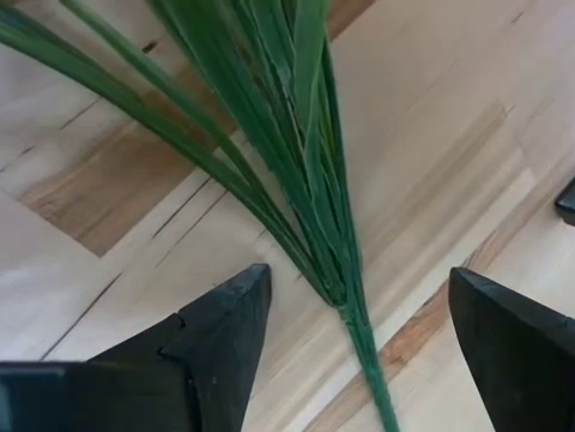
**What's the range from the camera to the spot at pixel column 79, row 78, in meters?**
0.078 meters.

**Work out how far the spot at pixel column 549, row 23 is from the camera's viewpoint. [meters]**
I'd estimate 0.108 meters.

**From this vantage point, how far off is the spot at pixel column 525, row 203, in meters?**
About 0.127 meters.

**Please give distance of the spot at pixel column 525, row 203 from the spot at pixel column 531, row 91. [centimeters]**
It's about 3.8 centimeters.

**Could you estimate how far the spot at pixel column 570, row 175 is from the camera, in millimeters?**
I'd estimate 130 millimeters.

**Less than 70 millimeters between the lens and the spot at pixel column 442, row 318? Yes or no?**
No

